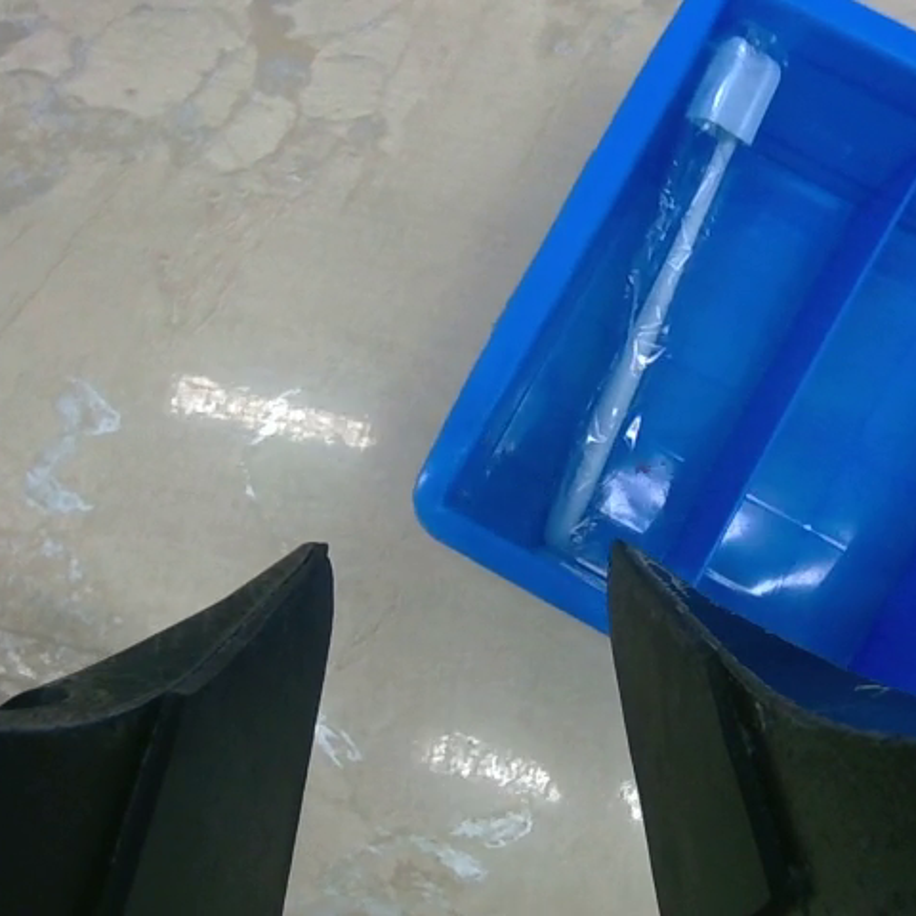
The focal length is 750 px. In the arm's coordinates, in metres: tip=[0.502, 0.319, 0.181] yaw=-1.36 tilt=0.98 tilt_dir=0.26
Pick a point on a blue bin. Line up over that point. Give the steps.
Blue bin: pixel (848, 457)
Spot straight below the gripper: (488, 555)
Error right in the image ~ 0.137 m
Error up in the image ~ 0.037 m
Image right, in the arm's axes = (cos(yaw), sin(yaw)) = (cos(-1.36), sin(-1.36)) = (0.209, -0.978)
Image up, in the arm's axes = (-sin(yaw), cos(yaw)) = (0.978, 0.209)
Move = error right * image right + error up * image up = 0.137 * (0.209, -0.978) + 0.037 * (0.978, 0.209) = (0.065, -0.126) m
Target = tip + move = (0.502, 0.319) + (0.065, -0.126) = (0.567, 0.193) m
Distance to move = sqrt(0.065**2 + (-0.126)**2) = 0.142 m
Already lined up (within 0.02 m)? 0.142 >= 0.02, so no
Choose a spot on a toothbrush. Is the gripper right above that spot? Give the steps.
Toothbrush: pixel (741, 77)
Spot straight below the gripper: (488, 555)
Error right in the image ~ 0.079 m
Error up in the image ~ 0.149 m
Image right, in the arm's axes = (cos(yaw), sin(yaw)) = (cos(-1.36), sin(-1.36)) = (0.209, -0.978)
Image up, in the arm's axes = (-sin(yaw), cos(yaw)) = (0.978, 0.209)
Move = error right * image right + error up * image up = 0.079 * (0.209, -0.978) + 0.149 * (0.978, 0.209) = (0.162, -0.046) m
Target = tip + move = (0.502, 0.319) + (0.162, -0.046) = (0.664, 0.273) m
Distance to move = sqrt(0.162**2 + (-0.046)**2) = 0.168 m
Lined up (within 0.02 m)? 0.168 >= 0.02, so no
